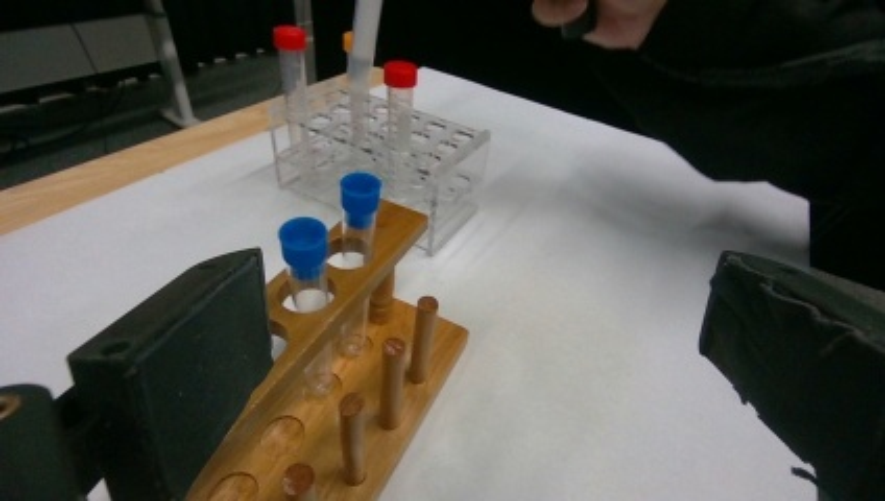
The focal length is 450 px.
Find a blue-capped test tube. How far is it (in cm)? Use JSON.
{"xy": [303, 232], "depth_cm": 15.8}
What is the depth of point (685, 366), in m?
0.282
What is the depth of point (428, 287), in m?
0.314
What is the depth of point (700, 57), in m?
0.305
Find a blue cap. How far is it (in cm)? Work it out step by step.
Location: (360, 182)
Edges: (361, 172), (361, 226)
Size in the image = 226 - 172 = 54 px
True size ≈ 2.2 cm
Distance from the camera = focal length · true size / size in the image = 450 · 2.2 / 54 = 18.3 cm
